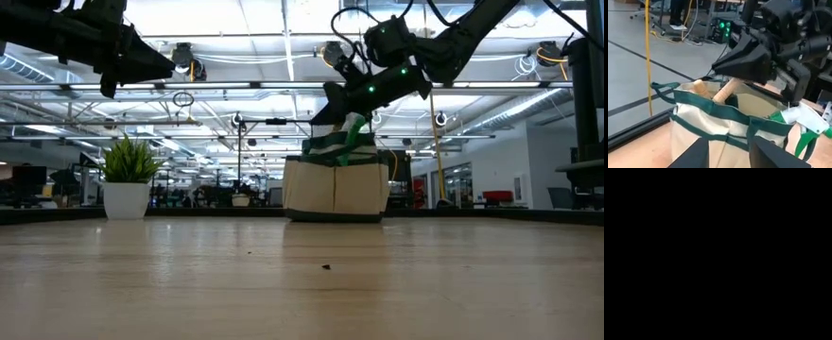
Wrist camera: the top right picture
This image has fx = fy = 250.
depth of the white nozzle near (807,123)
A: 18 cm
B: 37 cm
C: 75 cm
B
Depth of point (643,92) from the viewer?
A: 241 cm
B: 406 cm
A
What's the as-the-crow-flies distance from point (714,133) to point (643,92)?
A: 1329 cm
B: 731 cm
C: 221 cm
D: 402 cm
C
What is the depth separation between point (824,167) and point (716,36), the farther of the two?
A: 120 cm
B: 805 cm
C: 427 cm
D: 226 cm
C
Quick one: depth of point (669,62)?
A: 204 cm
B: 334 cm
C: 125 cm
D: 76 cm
B
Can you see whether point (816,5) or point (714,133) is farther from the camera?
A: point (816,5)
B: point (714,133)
A
